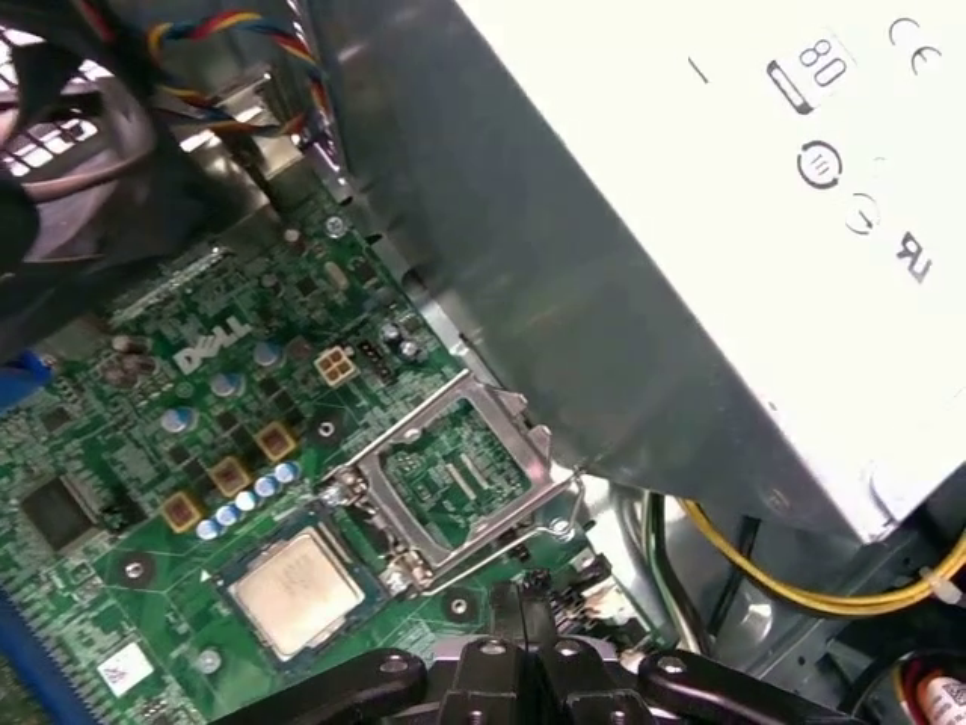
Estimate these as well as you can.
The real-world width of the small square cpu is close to 3 cm.
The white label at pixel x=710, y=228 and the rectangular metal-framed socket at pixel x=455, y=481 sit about 15 cm from each other.
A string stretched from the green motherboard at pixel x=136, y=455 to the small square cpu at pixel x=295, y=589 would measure 7 cm.
